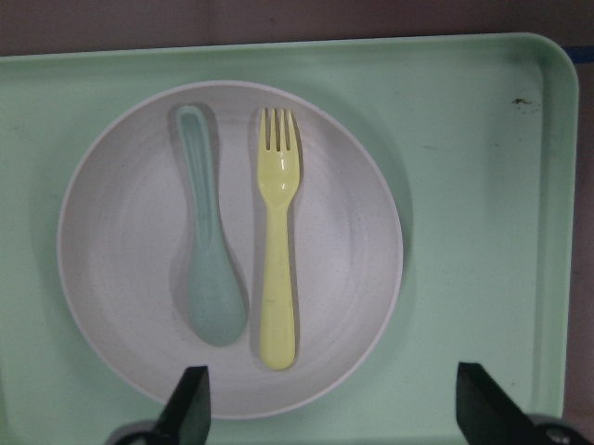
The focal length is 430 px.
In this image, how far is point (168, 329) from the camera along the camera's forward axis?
27.8 centimetres

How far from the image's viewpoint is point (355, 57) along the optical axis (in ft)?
0.845

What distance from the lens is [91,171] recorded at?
0.248m

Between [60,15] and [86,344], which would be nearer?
[60,15]

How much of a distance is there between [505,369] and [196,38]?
288mm

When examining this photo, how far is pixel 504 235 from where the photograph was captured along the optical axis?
0.273 meters

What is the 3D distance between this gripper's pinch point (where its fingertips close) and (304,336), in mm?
121

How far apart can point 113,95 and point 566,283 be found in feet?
0.991

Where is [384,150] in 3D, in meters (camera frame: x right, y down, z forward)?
(0.053, -0.045, 0.266)

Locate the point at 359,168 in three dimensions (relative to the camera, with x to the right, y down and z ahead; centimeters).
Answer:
(3.5, -3.2, 24.6)

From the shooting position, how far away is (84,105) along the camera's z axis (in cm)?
25.9

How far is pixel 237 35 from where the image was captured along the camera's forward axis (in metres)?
0.256

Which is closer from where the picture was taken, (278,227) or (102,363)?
(278,227)

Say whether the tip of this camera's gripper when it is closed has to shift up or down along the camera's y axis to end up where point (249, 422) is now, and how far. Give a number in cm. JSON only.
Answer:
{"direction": "down", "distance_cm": 7.6}

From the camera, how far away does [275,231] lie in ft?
0.863

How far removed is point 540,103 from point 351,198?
12.9cm

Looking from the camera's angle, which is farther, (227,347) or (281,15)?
(227,347)

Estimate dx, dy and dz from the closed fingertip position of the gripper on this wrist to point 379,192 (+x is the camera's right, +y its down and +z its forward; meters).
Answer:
(0.034, -0.076, 0.085)

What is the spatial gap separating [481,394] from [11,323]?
0.936 ft

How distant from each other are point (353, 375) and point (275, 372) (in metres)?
0.052

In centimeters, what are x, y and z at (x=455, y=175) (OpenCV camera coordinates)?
(9.8, -3.0, 26.8)

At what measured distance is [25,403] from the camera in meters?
0.288

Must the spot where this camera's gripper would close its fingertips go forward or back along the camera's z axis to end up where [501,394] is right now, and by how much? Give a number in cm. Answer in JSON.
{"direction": "back", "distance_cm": 3.7}

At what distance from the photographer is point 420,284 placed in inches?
10.91

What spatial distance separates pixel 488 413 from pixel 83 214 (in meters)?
0.232
